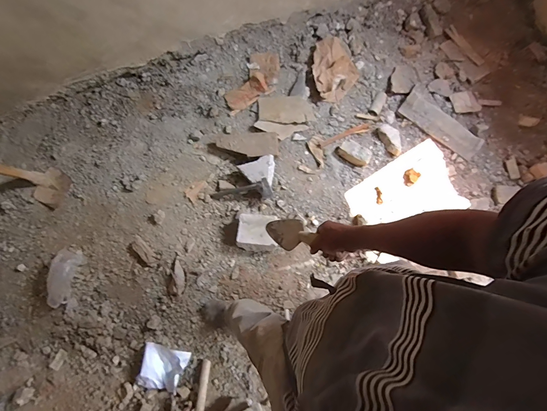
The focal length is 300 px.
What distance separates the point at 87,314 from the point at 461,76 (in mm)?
2021

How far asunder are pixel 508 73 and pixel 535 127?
29.4 cm

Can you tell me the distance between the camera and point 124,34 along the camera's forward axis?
1274mm

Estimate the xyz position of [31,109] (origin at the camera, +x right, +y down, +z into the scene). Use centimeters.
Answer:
(-113.1, -45.0, 140.4)

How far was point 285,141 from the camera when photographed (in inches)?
54.04

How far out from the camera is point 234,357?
1.201 m

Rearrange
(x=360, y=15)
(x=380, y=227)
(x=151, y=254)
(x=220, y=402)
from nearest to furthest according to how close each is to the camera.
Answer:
(x=380, y=227), (x=220, y=402), (x=151, y=254), (x=360, y=15)

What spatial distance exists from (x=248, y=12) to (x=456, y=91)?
41.84 inches

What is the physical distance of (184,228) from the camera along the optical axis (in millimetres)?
1309

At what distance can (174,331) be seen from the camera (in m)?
1.227

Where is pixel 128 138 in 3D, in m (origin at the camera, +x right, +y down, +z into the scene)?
(-0.673, -0.312, 1.394)

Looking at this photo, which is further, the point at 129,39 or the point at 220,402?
the point at 129,39

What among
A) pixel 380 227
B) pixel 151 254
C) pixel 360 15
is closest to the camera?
pixel 380 227

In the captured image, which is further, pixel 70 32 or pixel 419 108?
pixel 419 108

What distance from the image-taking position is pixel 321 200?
1.320m

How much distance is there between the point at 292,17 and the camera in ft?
4.803

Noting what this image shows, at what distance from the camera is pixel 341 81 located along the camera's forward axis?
56.83 inches

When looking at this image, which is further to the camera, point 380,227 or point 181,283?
point 181,283

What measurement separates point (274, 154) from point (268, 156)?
2.9 centimetres

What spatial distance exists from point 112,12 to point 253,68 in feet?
2.019

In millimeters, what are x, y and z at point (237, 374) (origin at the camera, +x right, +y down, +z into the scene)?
(-141, 666, 1183)

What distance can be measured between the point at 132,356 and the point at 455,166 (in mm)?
1626

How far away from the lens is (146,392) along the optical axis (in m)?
1.178
